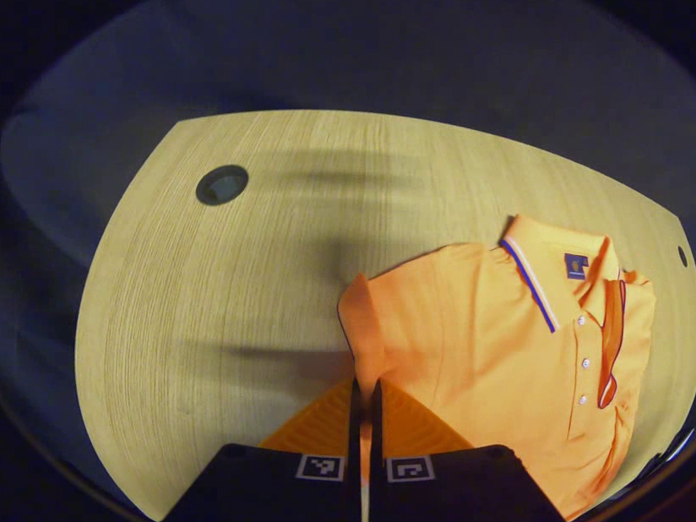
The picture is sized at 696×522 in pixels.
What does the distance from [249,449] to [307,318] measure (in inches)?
5.10

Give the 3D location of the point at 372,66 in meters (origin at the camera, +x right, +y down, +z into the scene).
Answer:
(0.022, -0.246, 0.224)

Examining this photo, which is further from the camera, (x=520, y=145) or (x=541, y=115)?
(x=520, y=145)

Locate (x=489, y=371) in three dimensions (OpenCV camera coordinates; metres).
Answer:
(0.108, 0.096, 0.171)

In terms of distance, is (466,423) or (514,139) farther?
(514,139)

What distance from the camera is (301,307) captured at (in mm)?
195

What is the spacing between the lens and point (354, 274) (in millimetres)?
209

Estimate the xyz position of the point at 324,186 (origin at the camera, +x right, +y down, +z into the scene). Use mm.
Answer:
(-23, -81, 248)

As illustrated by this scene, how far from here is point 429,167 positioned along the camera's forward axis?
10.46 inches

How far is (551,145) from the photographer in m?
0.282

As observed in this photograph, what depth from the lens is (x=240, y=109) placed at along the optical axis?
30.2 cm

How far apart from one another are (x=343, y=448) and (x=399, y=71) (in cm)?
35.6

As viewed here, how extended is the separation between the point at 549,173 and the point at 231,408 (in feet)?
1.527

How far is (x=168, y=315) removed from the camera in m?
0.184

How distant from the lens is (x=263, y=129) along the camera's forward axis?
28.9cm

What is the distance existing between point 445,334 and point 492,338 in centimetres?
4.1

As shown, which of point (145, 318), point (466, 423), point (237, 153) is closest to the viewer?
point (466, 423)

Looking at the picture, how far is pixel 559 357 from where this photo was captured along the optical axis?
0.563 feet

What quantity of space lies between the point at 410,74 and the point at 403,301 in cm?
27.7

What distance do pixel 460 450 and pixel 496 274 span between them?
0.182m

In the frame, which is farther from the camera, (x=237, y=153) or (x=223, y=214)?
(x=237, y=153)

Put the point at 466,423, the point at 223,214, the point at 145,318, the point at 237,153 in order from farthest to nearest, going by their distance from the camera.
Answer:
the point at 237,153 → the point at 223,214 → the point at 145,318 → the point at 466,423

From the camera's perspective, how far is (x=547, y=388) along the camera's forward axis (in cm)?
15.9
